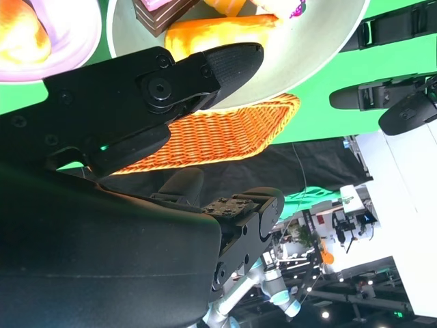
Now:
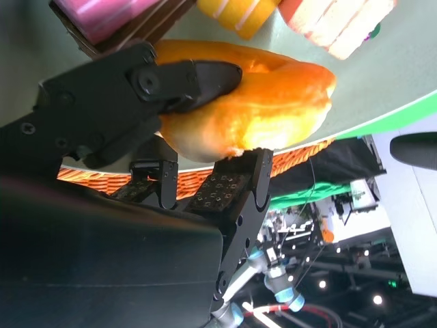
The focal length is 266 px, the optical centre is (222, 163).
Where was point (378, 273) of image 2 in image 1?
[383, 303]
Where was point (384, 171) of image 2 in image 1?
[371, 178]
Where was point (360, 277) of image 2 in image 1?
[365, 307]
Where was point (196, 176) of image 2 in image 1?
[198, 146]
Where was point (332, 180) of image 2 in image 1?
[322, 185]
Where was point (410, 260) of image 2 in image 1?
[410, 281]
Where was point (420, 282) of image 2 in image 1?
[421, 304]
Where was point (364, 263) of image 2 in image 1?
[368, 292]
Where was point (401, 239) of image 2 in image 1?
[400, 259]
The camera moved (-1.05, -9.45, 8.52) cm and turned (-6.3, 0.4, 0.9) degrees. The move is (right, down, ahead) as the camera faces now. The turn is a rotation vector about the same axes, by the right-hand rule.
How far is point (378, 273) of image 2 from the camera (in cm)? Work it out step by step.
In image 1: (383, 303)
Lens distortion: small
Without the rotation = (383, 303) rotated by (6.3, -0.4, -0.9) degrees = (375, 265)
Disparity in y = 265 - 273 = -8 px, too small to triangulate
Estimated depth ≈ 445.9 cm
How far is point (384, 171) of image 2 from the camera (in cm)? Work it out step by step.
In image 1: (371, 178)
Lens distortion: small
Without the rotation = (371, 178) rotated by (6.3, -0.4, -0.9) degrees = (369, 146)
Disparity in y = 146 - 171 = -25 px
Pixels from centre = 146 - 163 = -17 px
Depth = (focal length * move down - pixels from centre * move ahead) / disparity = (266 * (-9.45) - (-17) * 8.52) / (-25) = (-2513.7 - (-144.84)) / (-25) = -2368.86 / (-25) = 94.8 cm
